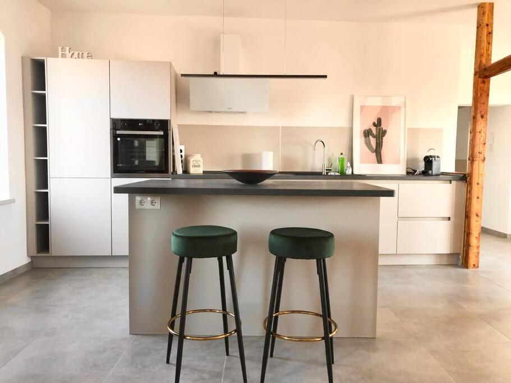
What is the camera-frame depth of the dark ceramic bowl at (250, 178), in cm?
263.3
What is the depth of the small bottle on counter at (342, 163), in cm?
484.4
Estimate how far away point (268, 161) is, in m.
4.71
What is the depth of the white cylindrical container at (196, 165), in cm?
462.1
